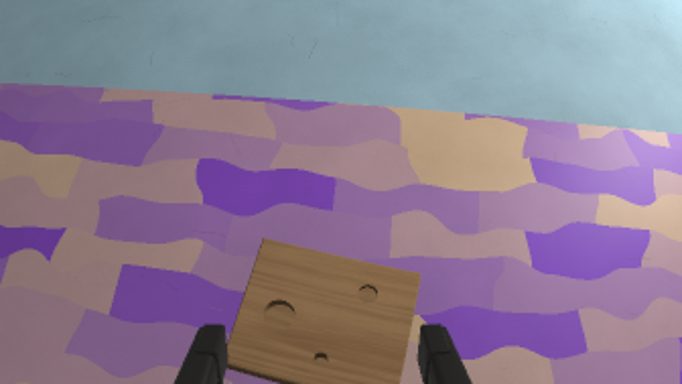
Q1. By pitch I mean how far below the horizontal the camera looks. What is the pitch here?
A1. ~59°

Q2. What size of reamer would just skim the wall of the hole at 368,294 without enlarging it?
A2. ~0.007m

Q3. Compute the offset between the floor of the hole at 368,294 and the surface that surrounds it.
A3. ~0.003m

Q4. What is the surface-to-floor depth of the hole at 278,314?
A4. ~0.006m

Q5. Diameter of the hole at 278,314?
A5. ~0.012m

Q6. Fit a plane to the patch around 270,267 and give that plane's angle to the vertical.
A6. ~90°

